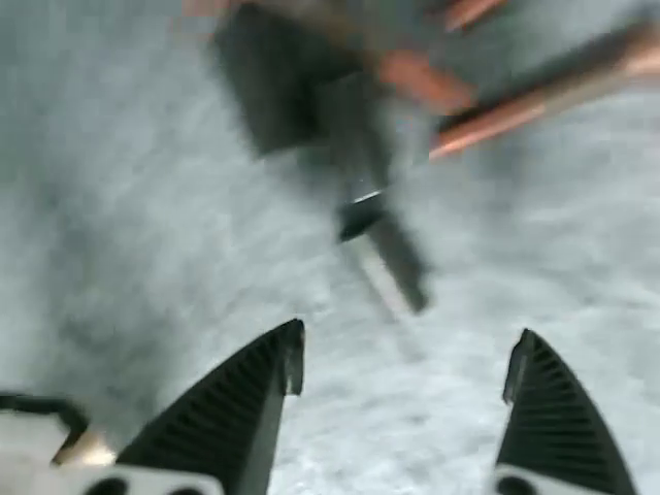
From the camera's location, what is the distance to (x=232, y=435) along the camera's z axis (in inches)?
3.41

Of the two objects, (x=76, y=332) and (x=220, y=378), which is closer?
(x=220, y=378)

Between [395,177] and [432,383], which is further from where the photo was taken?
[432,383]

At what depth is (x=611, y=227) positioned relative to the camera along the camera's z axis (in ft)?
0.52

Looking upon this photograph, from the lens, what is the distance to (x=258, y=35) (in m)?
0.12

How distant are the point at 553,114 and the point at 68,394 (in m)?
0.19

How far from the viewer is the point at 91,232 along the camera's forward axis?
14.7 cm

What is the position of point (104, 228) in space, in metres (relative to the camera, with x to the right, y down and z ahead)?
(-0.074, -0.006, 0.147)

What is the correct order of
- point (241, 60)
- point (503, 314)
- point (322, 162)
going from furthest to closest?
point (503, 314), point (322, 162), point (241, 60)

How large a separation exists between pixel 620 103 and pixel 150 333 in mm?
171

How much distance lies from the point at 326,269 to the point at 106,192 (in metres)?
0.07

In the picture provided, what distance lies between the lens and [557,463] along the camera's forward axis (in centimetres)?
7.9

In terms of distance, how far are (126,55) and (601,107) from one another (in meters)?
0.14

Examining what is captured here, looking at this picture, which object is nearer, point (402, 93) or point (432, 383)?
point (402, 93)

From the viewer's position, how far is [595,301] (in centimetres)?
16.8

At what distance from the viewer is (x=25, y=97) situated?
0.435ft

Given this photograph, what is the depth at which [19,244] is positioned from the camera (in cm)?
14.6

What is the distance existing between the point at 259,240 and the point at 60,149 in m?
0.06

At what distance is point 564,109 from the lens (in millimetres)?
139

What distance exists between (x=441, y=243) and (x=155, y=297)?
3.85 inches

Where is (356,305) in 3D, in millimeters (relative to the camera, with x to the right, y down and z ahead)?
(5, 20, 162)

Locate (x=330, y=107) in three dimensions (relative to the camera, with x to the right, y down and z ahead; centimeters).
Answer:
(-0.3, -3.8, 12.7)

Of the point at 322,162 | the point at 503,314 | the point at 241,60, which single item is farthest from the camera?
the point at 503,314
